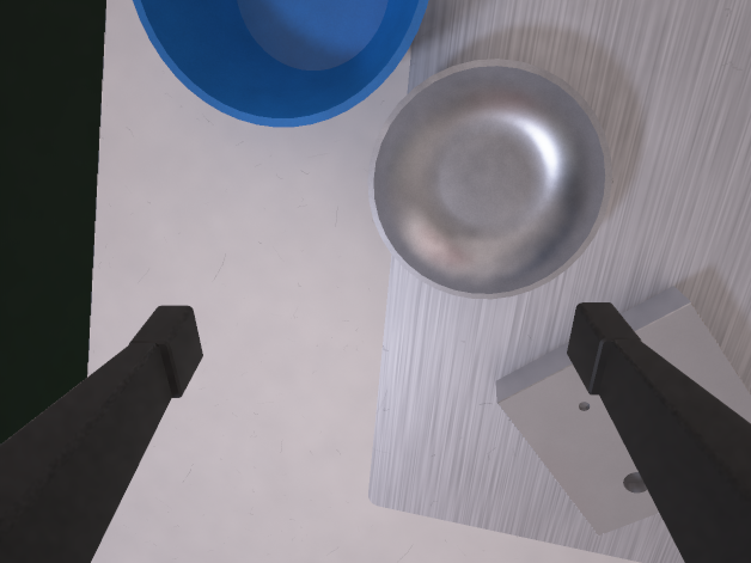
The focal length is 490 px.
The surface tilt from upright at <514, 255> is 51 degrees.
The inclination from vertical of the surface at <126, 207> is 90 degrees.
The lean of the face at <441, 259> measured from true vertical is 44 degrees.
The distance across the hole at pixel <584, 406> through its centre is 0.6 centimeters.
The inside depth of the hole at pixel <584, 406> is 0.3 centimeters.
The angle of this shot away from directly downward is 23 degrees.
